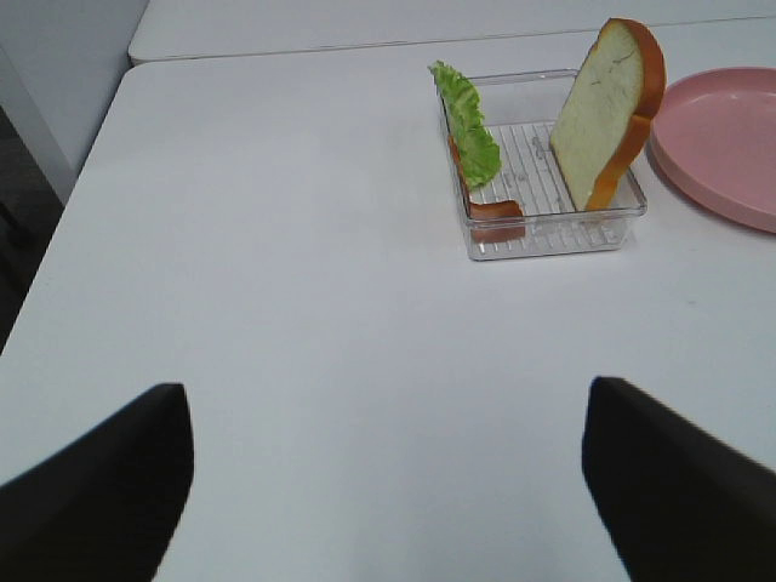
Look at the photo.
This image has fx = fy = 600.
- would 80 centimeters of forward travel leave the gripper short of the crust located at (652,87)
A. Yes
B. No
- B.
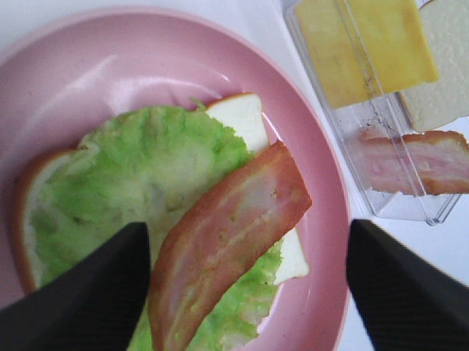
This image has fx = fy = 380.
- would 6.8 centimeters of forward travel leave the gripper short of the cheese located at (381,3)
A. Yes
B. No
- A.
